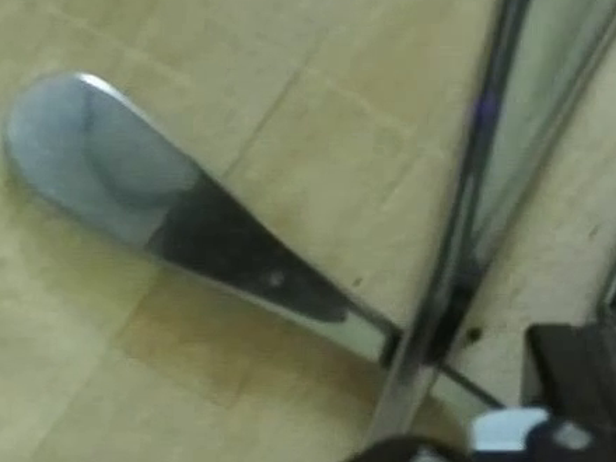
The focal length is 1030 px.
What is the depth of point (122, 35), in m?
0.154
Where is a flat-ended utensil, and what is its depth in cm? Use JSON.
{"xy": [88, 153], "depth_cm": 15.8}
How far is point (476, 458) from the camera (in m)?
0.131
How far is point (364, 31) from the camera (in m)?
0.158
